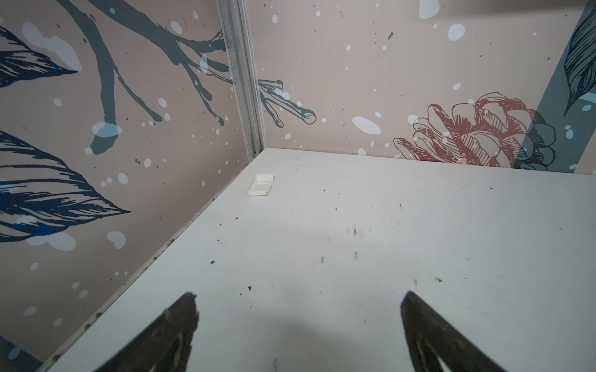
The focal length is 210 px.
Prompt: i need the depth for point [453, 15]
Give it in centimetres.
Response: 34.0

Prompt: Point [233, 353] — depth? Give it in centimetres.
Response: 17.9

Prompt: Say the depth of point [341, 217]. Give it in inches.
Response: 11.9

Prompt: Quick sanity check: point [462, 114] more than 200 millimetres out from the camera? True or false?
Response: true

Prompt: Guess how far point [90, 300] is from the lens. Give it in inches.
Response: 10.1

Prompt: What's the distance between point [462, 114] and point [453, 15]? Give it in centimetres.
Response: 15.8

